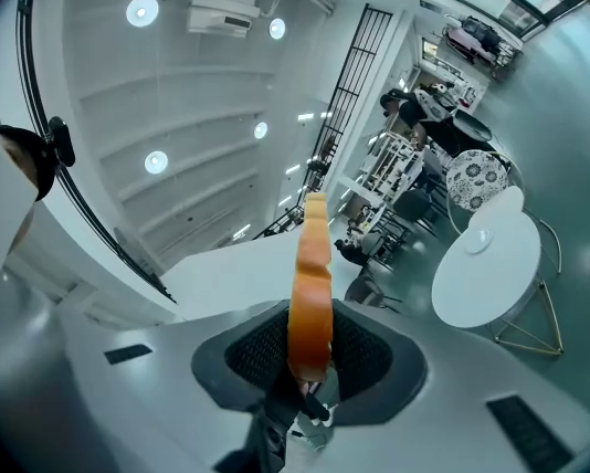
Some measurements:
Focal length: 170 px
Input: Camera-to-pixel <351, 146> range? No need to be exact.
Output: 15 feet
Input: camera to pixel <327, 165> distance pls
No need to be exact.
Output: 18 feet
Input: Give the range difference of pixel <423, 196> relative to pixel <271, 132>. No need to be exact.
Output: -12 feet
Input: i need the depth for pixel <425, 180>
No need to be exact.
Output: 6 feet
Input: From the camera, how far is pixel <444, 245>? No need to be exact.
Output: 6 feet
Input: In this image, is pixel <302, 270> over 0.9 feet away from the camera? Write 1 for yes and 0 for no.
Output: 0
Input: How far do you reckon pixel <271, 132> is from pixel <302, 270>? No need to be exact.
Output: 21 feet
